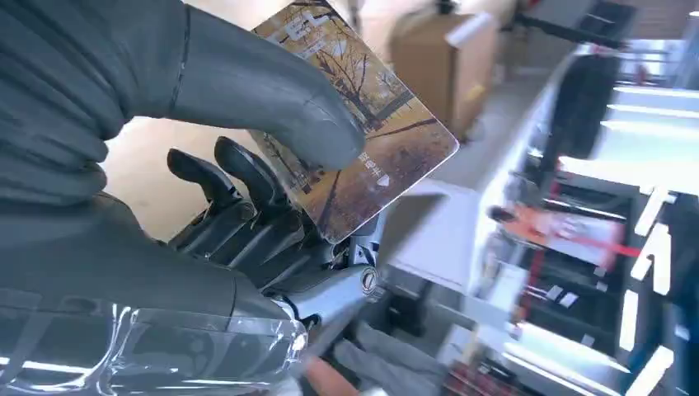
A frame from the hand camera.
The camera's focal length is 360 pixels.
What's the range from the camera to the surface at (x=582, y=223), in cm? Close to 61.6 cm.
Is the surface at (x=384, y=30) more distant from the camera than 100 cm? Nope
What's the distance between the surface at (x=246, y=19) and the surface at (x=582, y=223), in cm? About 61.4 cm apart.
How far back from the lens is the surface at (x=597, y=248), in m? Looks like 0.608 m.
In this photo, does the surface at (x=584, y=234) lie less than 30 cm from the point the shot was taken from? Nope
